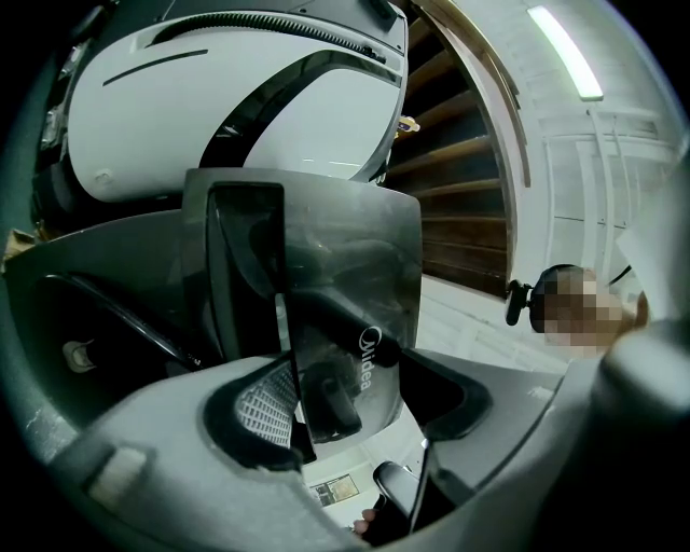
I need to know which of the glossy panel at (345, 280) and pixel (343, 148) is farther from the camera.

pixel (343, 148)

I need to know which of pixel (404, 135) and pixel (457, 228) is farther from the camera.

pixel (457, 228)

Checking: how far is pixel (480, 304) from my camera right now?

around 1.26 meters

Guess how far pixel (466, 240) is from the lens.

around 1.25 meters

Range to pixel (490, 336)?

around 1.33 meters

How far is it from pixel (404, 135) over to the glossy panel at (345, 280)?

around 1.59 meters

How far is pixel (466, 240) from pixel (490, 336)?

around 1.07 meters

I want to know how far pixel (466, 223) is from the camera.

around 1.23 meters

